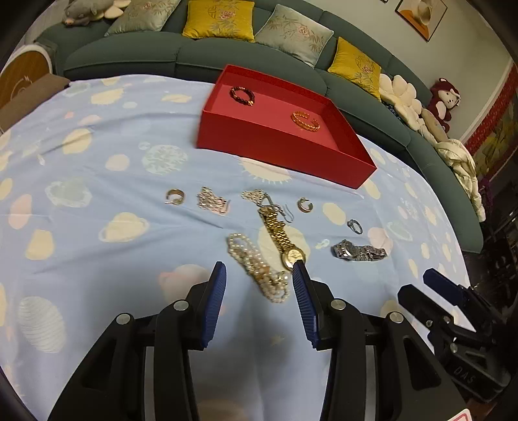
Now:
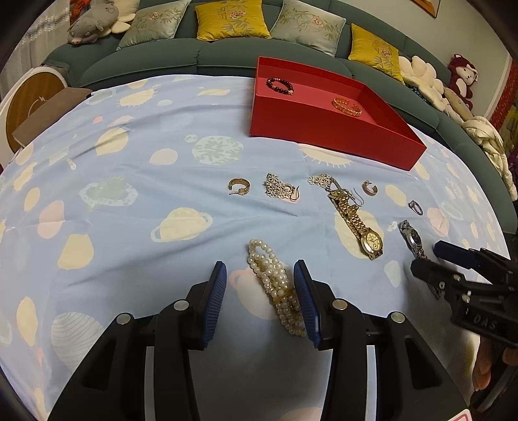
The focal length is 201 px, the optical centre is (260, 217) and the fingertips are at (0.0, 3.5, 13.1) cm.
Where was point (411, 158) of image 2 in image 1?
[360, 177]
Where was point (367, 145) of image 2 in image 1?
[313, 163]
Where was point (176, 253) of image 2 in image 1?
[117, 252]
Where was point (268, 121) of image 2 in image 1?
[215, 135]
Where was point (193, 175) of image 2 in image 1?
[139, 182]
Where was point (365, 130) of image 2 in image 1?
[311, 150]
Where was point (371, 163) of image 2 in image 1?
[314, 181]
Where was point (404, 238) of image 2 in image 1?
[334, 256]
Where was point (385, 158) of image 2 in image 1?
[331, 176]
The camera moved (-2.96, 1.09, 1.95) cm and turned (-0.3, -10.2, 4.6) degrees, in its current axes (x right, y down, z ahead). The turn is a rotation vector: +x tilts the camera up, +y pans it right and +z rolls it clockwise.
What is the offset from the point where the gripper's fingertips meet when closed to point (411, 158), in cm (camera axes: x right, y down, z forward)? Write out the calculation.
In image 1: (360, 177)
Lens distortion: too large to triangulate
Depth ≈ 21.1 cm
Right of the camera ≈ 21.0 cm
Down from the camera ≈ -8.2 cm
From the fingertips = (right, down, depth) - fingertips = (21.0, -8.2, 21.1) - (0.0, 3.5, 13.1) = (21.0, -11.7, 8.0) cm
Would closing now pinch that exact spot? no
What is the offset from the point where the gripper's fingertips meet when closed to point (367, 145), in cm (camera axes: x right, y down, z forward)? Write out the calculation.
In image 1: (313, 163)
Lens distortion: too large to triangulate
Depth ≈ 20.4 cm
Right of the camera ≈ 12.8 cm
Down from the camera ≈ -8.6 cm
From the fingertips = (right, down, depth) - fingertips = (12.8, -8.6, 20.4) - (0.0, 3.5, 13.1) = (12.8, -12.1, 7.3) cm
Would closing now pinch that exact spot? no
